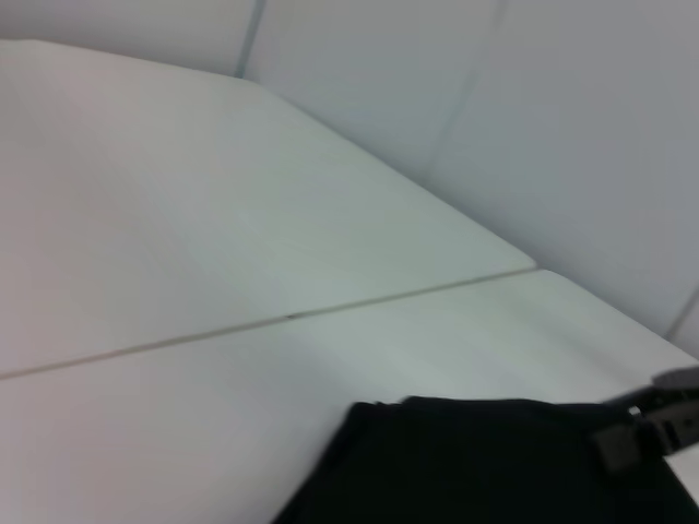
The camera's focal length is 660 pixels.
Of the two, the spot at pixel [485, 457] and the spot at pixel [19, 194], which is closest to the camera? Return JSON. Answer: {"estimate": "spot at pixel [485, 457]"}
From this vantage point, how far off is the spot at pixel [376, 411] (inches)? Return JSON. Answer: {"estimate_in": 16.0}
distance camera the spot at pixel [478, 281]
Use inches. Return JSON. Answer: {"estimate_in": 28.0}
How far from the spot at pixel [520, 106] is the spot at pixel [478, 281] (inches)? Return JSON. Answer: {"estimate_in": 11.4}
